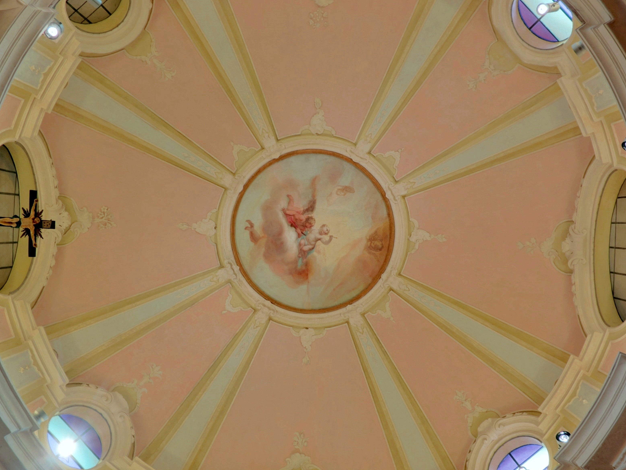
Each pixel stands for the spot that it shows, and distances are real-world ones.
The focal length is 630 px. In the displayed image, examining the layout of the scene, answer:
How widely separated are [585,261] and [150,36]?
385 inches

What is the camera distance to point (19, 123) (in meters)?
10.6

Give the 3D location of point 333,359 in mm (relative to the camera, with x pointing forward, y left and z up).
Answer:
(14798, -473, -2929)

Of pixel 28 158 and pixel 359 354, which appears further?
pixel 359 354

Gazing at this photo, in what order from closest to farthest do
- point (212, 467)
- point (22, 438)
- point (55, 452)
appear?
point (22, 438), point (55, 452), point (212, 467)

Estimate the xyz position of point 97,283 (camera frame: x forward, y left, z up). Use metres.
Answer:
(13.76, 4.72, -1.07)

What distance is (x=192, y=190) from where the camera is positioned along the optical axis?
47.5 ft

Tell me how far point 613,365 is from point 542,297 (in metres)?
4.38

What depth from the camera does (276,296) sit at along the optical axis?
15242 mm

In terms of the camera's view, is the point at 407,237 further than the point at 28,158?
Yes

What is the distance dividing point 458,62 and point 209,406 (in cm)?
918

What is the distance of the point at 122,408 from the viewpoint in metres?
12.7

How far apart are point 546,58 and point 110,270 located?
32.6 ft

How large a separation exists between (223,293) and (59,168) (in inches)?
181

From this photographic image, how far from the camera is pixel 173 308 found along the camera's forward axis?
14519 mm

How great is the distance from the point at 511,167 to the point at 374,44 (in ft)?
13.0

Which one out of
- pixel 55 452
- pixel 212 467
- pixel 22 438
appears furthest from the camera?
pixel 212 467

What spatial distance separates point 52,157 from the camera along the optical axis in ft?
42.2

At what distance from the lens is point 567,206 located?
1299 centimetres

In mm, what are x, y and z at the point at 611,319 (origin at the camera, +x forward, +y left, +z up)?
(11755, -5584, -1585)

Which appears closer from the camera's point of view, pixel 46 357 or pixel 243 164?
pixel 46 357

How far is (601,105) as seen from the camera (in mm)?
10602

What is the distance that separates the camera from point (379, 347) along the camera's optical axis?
48.3 ft
